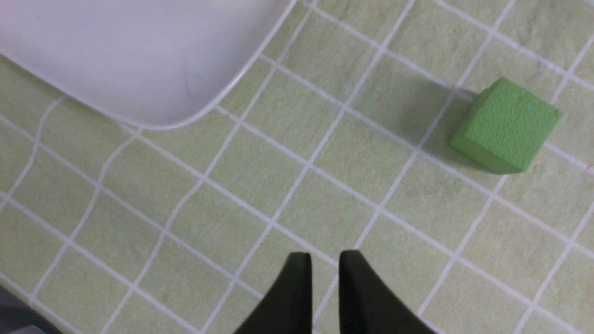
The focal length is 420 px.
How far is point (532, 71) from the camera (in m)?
0.237
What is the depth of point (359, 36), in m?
0.246
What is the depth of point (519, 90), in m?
0.203
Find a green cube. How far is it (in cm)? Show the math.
Position in the image: (510, 119)
Edge pixels: (481, 165), (528, 91)
Size in pixels = sqrt((528 - 481)^2 + (165 - 91)^2) = 88 px
Physical size: about 4.3 cm
Distance from the camera = focal length * physical size / size in pixels = 420 * 4.3 / 88 = 20.5 cm
